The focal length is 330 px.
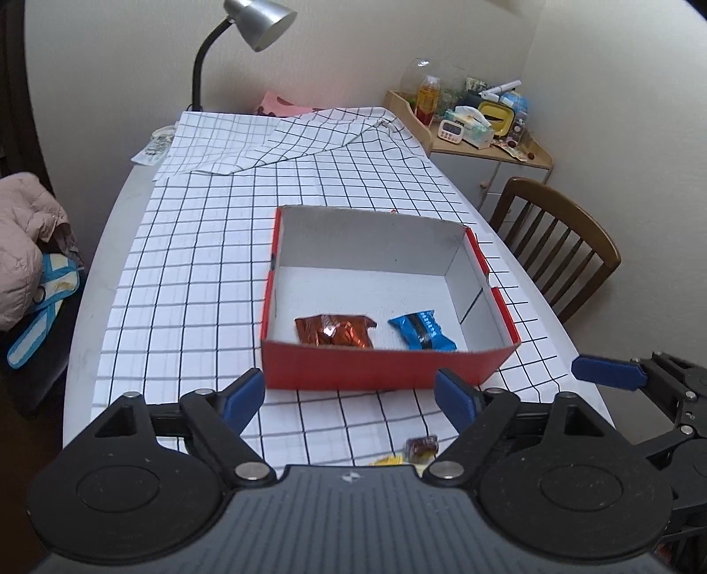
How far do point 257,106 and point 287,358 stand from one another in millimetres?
959

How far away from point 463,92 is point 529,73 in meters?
0.38

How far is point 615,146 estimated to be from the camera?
2.538 feet

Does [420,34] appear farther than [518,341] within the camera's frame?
Yes

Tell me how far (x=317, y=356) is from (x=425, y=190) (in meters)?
0.57

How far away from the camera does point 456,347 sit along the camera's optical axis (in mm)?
426

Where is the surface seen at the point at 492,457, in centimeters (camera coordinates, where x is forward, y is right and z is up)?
(6.7, 3.4, -4.0)

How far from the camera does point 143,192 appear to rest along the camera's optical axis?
0.58 meters

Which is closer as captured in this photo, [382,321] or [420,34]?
[382,321]

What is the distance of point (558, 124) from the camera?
984 millimetres

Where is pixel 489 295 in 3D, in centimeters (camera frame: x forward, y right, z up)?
(40.6, 18.2, -0.2)

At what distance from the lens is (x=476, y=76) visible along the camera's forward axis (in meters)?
1.03

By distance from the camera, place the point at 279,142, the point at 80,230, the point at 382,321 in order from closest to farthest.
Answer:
the point at 382,321 → the point at 279,142 → the point at 80,230

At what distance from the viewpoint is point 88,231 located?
3.290ft

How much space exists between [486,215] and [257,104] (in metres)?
0.92

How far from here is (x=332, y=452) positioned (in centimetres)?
33.6

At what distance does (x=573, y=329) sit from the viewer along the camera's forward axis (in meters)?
1.10
